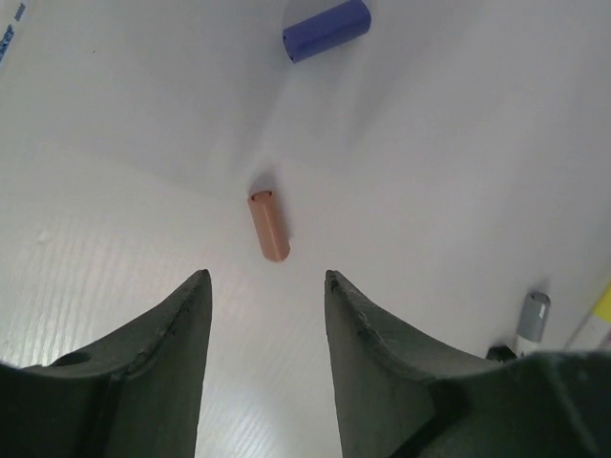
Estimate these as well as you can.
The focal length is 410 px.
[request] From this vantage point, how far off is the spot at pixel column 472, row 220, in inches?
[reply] around 8.5 in
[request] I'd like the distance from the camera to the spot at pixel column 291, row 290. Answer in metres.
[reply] around 0.204 m
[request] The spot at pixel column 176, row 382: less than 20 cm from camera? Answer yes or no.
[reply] yes
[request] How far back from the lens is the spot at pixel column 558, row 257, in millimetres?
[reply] around 247 mm
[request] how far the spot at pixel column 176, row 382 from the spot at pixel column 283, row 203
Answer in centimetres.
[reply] around 10.3 cm
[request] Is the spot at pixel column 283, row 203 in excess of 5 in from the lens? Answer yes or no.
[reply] yes
